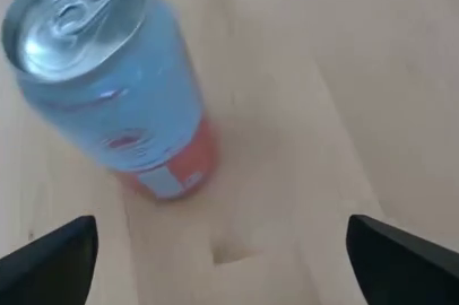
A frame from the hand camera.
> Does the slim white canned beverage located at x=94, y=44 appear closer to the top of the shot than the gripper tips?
Yes.
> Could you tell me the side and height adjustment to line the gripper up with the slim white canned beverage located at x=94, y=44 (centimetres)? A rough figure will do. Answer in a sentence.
For a straight-on approach to the slim white canned beverage located at x=94, y=44, shift the end effector 4 cm left and 5 cm up.
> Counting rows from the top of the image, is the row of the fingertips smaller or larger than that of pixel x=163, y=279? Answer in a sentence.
The row number is smaller for the fingertips.
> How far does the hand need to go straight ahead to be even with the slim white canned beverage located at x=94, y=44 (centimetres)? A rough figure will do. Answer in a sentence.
Moving straight along its axis, the tool tip reaches the level of the slim white canned beverage located at x=94, y=44 after 3 cm.
